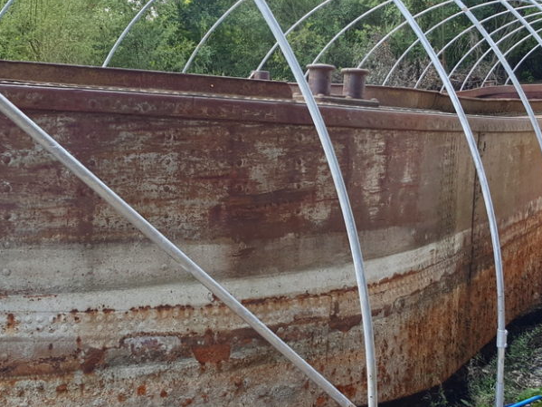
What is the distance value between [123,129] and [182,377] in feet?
4.89

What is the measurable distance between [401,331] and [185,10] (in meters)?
22.8

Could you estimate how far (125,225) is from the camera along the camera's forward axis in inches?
159

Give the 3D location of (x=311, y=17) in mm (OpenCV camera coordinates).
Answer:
(1518, -6983, 27420)

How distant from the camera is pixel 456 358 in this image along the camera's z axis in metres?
6.09

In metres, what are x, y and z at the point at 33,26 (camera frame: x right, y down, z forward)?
(-6.09, -4.53, 18.18)

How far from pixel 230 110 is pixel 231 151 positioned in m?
0.25

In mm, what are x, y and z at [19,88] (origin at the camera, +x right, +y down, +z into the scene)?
(-1311, -598, 3693)

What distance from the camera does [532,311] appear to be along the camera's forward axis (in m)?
8.45

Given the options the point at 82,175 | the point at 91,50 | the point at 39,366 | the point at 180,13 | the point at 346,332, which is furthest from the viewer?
the point at 180,13

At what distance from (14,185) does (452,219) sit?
3.49 meters

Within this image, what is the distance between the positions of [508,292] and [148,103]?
14.4 feet

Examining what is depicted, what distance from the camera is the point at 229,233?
14.2ft

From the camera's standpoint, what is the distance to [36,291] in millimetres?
3901

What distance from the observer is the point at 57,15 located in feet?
60.1

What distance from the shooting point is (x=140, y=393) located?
4.21 meters

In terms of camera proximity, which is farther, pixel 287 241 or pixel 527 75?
pixel 527 75

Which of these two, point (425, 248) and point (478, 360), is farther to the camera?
point (478, 360)

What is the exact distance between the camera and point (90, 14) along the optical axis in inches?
788

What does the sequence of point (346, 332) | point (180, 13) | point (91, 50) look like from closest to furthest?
point (346, 332)
point (91, 50)
point (180, 13)

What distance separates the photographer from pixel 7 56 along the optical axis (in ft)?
59.4

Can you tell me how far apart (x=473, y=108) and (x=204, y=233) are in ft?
12.2
